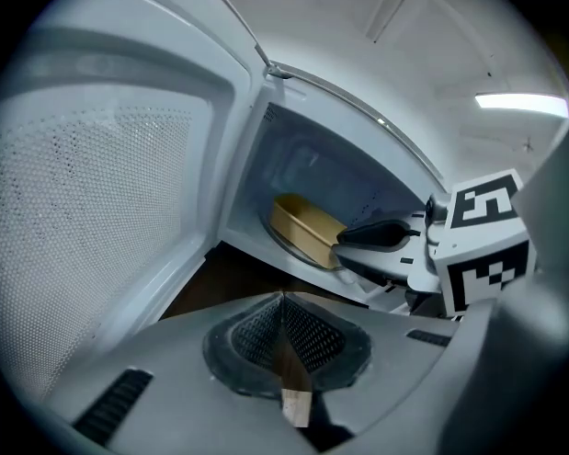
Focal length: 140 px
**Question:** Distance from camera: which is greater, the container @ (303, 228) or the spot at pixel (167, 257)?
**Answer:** The container @ (303, 228) is deeper.

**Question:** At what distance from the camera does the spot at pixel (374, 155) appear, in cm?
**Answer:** Close to 11.8 cm.

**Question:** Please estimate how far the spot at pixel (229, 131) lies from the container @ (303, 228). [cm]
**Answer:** 15.4 cm

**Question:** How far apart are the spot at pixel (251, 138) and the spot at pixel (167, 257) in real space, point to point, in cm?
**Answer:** That's roughly 14.8 cm.

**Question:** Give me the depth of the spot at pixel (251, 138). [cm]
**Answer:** Estimated at 12.9 cm.

